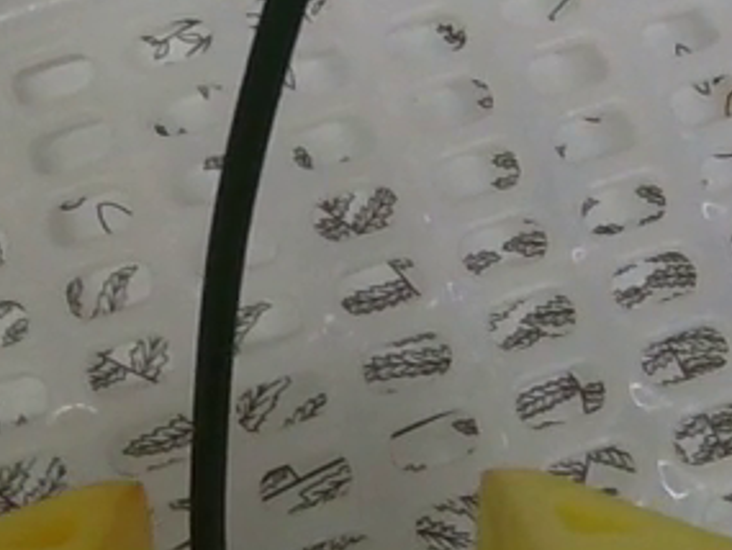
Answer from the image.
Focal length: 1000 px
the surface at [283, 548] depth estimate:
0.12m
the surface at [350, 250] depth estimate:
0.12m
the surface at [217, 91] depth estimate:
0.13m
